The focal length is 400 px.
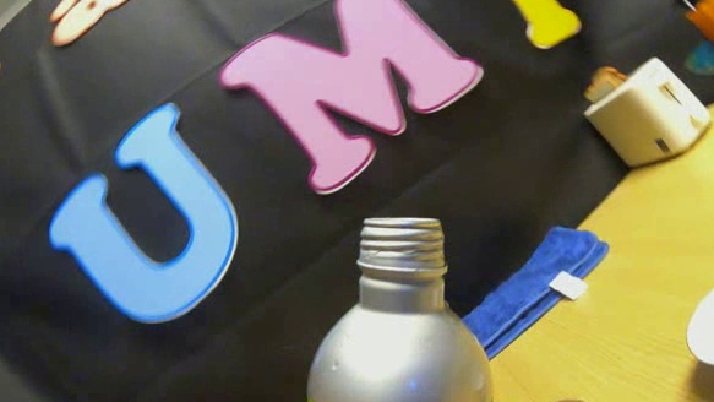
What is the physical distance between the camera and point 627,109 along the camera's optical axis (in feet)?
1.61

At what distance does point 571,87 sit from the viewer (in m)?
0.55

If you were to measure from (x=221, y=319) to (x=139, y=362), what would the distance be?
0.21 metres

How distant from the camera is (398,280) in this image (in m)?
0.10

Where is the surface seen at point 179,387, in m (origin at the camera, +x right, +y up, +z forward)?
(-0.315, -0.348, 0.549)

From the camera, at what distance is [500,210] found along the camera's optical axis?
1.783 feet

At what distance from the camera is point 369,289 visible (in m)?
0.10

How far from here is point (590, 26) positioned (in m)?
0.55

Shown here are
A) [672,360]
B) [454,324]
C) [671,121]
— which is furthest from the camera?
[671,121]

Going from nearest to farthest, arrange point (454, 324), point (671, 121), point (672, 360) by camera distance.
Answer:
point (454, 324) < point (672, 360) < point (671, 121)

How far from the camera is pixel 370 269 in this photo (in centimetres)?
10.4

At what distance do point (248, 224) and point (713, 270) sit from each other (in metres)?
0.55

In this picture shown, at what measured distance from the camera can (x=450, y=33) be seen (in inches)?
21.87

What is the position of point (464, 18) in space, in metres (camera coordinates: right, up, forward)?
(0.164, 0.340, 0.557)

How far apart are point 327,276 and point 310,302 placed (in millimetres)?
50

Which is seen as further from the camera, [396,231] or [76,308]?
[76,308]

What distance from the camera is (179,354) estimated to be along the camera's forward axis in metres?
0.55

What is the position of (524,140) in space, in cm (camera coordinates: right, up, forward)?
(25.0, 10.8, 54.6)

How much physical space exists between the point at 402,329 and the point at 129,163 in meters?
0.59

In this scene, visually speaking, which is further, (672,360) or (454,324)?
(672,360)

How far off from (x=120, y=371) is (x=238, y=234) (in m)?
0.39

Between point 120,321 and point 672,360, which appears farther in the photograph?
point 120,321

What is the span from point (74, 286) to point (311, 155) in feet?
1.66
